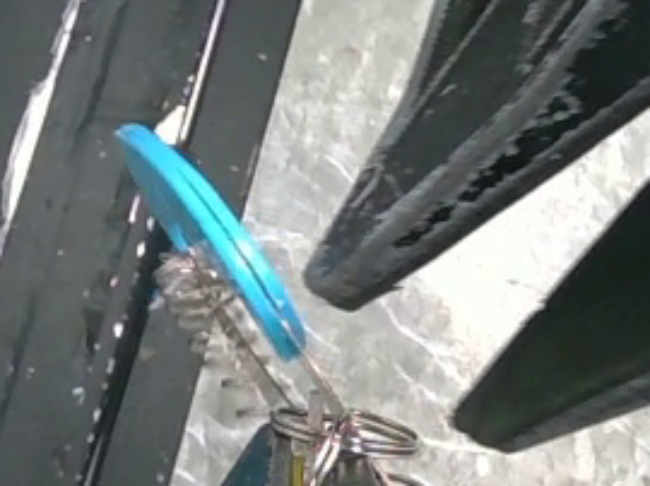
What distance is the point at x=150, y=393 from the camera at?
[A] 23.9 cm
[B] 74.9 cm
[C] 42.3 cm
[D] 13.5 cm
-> [C] 42.3 cm
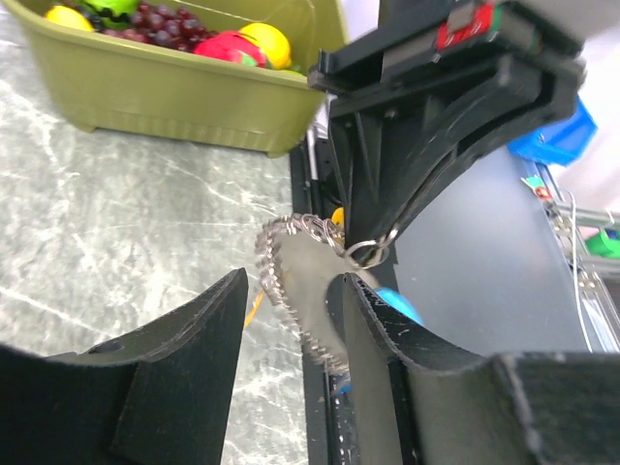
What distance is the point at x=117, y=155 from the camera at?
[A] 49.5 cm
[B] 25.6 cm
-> [A] 49.5 cm
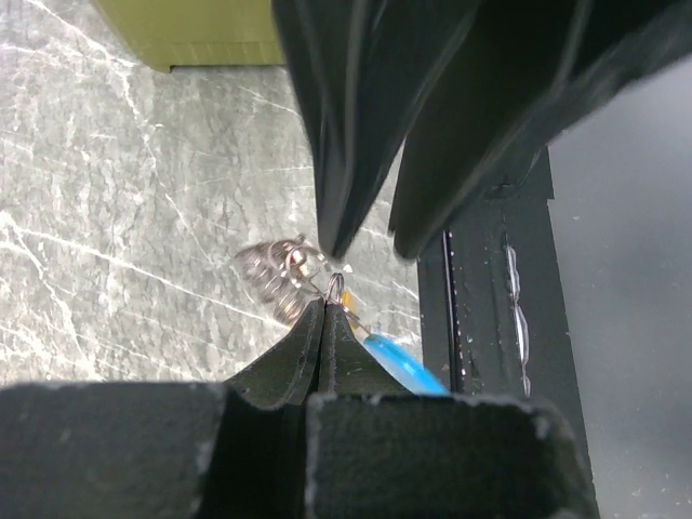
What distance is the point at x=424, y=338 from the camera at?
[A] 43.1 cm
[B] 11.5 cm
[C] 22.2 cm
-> [A] 43.1 cm
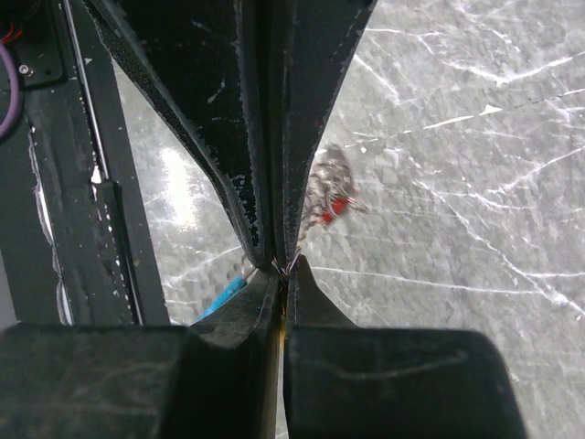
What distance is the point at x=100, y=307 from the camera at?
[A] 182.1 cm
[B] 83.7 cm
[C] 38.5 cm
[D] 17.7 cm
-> [C] 38.5 cm
